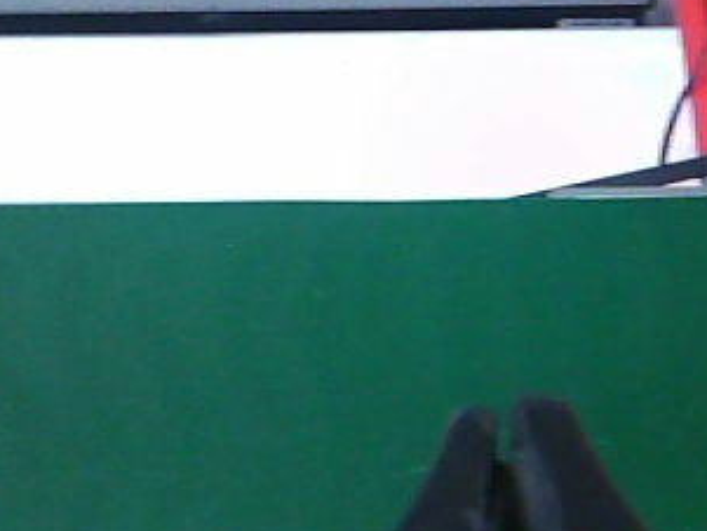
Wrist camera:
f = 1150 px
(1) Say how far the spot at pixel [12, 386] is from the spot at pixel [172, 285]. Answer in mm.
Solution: roughly 55 millimeters
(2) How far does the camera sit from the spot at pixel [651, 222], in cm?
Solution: Maybe 37.3 centimeters.
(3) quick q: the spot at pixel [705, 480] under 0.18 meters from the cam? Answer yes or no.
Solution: no
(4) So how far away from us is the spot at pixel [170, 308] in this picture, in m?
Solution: Maybe 0.380 meters.
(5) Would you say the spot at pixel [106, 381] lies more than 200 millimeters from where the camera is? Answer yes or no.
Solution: yes
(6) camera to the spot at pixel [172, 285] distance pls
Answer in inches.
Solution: The camera is 15.2 inches from the spot at pixel [172, 285].
